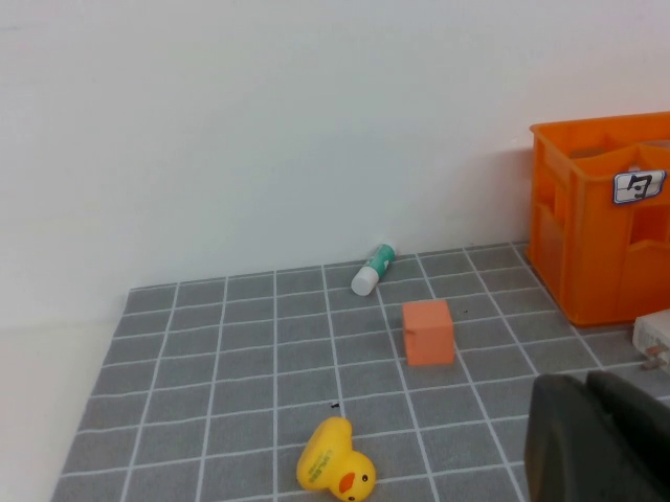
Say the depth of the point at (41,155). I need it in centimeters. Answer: 58.8 cm
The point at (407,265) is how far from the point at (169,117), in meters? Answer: 0.273 m
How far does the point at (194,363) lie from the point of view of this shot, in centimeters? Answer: 53.6 cm
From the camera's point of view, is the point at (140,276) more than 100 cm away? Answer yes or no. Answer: no
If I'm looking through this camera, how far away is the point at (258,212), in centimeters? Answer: 63.3 cm
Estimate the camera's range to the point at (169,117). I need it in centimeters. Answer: 57.8 cm
